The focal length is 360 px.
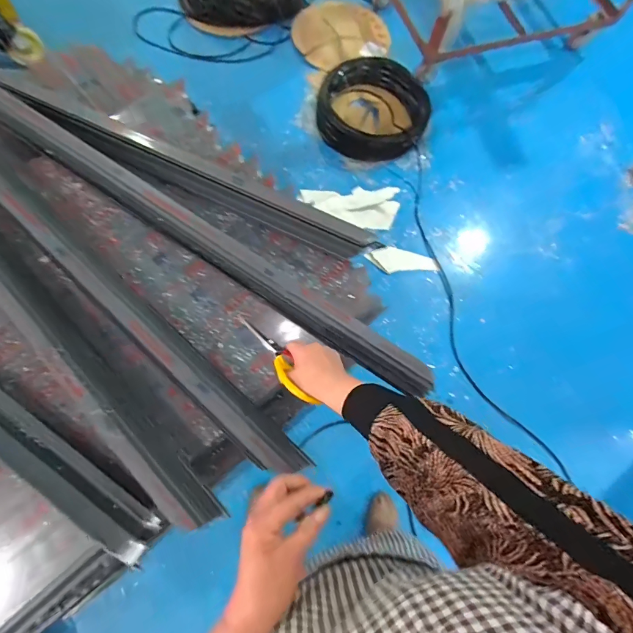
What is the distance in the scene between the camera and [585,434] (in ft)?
4.262

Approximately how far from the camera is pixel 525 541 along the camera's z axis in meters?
0.253

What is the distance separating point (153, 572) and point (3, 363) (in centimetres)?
78.5

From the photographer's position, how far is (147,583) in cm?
104.1

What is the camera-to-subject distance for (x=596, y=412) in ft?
4.309

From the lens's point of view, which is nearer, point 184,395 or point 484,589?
point 484,589

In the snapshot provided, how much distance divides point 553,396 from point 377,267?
0.834 m

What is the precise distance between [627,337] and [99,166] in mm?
1851

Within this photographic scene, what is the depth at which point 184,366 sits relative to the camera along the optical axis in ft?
1.879

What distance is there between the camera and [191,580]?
3.492 ft

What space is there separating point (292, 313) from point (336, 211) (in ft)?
2.793

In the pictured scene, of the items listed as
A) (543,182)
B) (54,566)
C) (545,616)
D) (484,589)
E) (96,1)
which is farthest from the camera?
(96,1)

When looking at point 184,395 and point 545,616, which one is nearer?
point 545,616

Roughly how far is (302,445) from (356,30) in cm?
195.0

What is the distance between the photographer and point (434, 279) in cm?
135.5

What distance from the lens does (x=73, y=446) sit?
1.911 feet

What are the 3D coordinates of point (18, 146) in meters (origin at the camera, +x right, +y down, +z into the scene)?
(-0.756, -0.431, 0.902)

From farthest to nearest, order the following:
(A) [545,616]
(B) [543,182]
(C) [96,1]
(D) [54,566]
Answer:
(C) [96,1], (B) [543,182], (D) [54,566], (A) [545,616]

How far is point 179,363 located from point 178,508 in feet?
0.689

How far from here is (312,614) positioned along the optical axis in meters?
0.309

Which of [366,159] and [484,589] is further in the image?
[366,159]

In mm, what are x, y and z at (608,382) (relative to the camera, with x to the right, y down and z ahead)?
(1104, 251, 1348)

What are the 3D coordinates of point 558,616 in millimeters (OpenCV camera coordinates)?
(135, 167, 198)
